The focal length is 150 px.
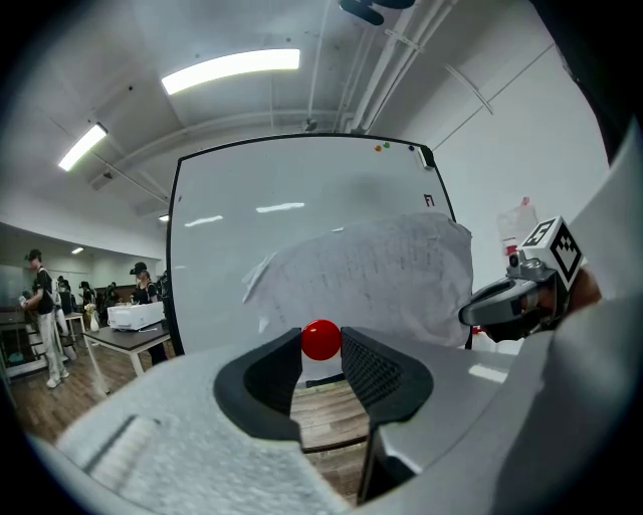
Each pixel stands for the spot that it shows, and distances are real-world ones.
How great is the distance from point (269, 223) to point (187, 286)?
0.963ft

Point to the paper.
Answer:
(372, 278)

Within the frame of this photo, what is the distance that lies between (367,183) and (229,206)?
411 mm

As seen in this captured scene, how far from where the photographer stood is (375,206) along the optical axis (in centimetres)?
42.3

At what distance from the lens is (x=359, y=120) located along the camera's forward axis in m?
1.47

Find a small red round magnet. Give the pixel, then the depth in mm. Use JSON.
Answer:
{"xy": [319, 340], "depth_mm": 96}

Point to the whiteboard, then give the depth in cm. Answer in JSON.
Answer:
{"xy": [262, 191], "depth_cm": 39.2}

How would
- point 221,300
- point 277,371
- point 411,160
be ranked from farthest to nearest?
point 411,160 → point 221,300 → point 277,371

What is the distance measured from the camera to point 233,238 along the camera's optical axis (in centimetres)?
36.7

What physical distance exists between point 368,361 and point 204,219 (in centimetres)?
49.1

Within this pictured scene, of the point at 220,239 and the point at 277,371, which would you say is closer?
the point at 277,371

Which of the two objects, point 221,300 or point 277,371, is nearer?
point 277,371

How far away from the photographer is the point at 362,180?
16.96 inches

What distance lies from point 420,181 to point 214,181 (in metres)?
0.69

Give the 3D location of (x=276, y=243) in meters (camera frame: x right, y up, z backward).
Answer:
(-0.115, 0.031, -0.377)

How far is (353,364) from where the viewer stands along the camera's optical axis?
0.08 m

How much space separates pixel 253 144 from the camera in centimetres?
40.8

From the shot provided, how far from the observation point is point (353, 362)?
3.34 inches

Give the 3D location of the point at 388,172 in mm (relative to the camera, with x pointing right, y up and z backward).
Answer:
(223, 282, -448)

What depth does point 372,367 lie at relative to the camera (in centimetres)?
6.6
